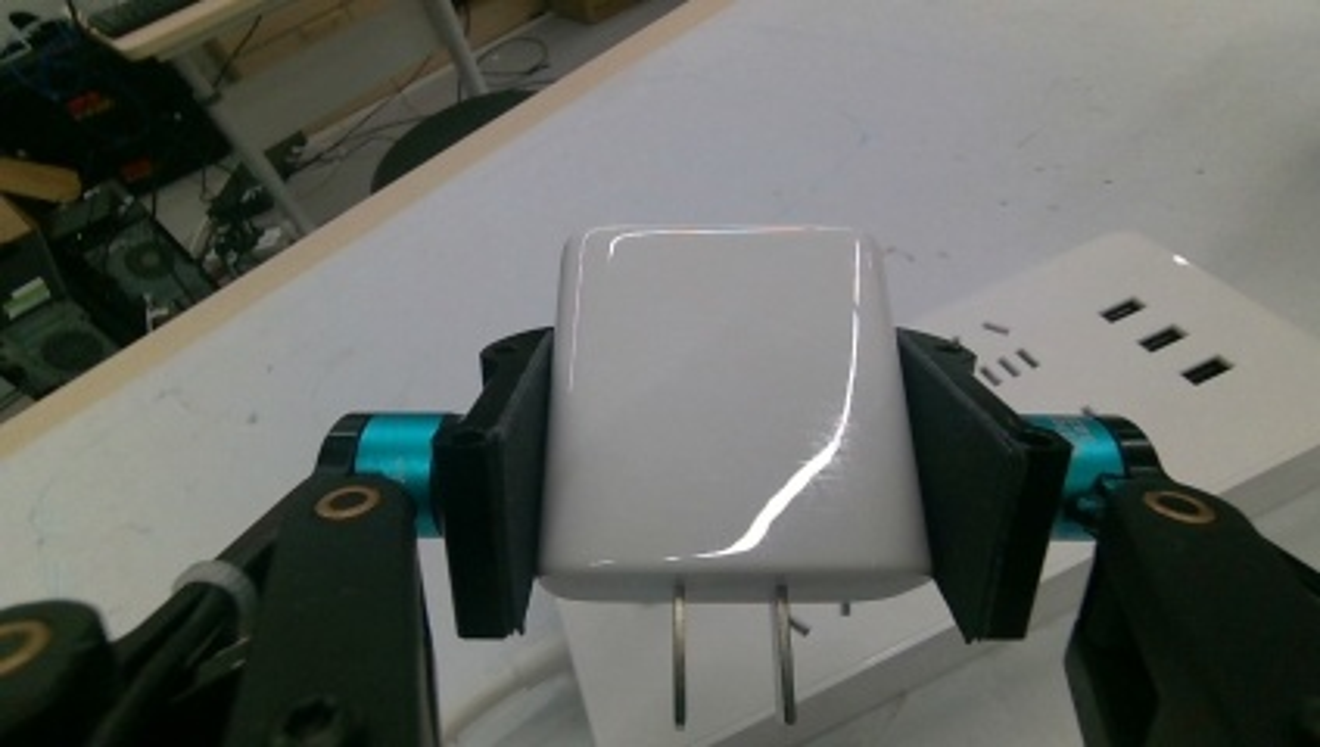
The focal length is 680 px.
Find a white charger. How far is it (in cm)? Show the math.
Pixel: (736, 496)
Endpoints: (546, 476), (913, 476)
Apparent span = 913 − 546 = 367 px
Physical span ≈ 4.9 cm
Depth = focal length × physical span / apparent span = 680 × 4.9 / 367 = 9.1 cm
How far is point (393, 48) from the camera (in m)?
1.725
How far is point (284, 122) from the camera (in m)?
1.621
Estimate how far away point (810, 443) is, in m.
0.093
